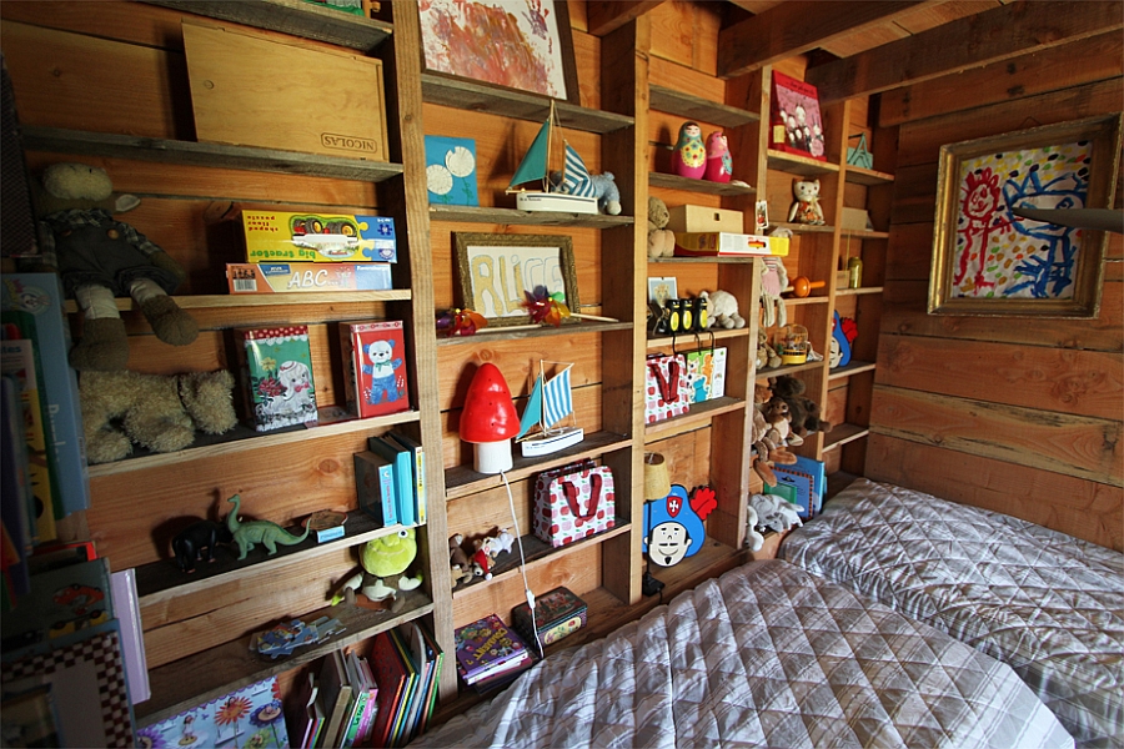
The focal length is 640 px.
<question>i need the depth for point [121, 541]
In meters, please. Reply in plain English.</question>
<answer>From the lens, point [121, 541] is about 1.29 metres away.</answer>
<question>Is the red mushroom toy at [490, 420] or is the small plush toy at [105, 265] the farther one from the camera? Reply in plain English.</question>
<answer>Depth comparison of the red mushroom toy at [490, 420] and the small plush toy at [105, 265]: the farther is the red mushroom toy.</answer>
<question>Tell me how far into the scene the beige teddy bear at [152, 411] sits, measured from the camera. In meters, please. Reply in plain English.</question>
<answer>In camera coordinates, the beige teddy bear at [152, 411] has a depth of 1.20 metres.</answer>
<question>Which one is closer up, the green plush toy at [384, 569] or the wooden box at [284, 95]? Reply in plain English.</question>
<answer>In this photo, of the green plush toy at [384, 569] and the wooden box at [284, 95], the one closer to the camera is the wooden box.</answer>
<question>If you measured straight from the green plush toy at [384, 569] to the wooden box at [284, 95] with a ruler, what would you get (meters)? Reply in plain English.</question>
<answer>The 3D distance between the green plush toy at [384, 569] and the wooden box at [284, 95] comes to 1.03 metres.</answer>
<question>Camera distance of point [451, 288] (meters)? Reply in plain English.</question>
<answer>Point [451, 288] has a depth from the camera of 1.64 metres.</answer>
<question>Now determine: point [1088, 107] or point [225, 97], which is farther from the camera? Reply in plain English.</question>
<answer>Between point [1088, 107] and point [225, 97], the object deeper in the scene is point [1088, 107].</answer>
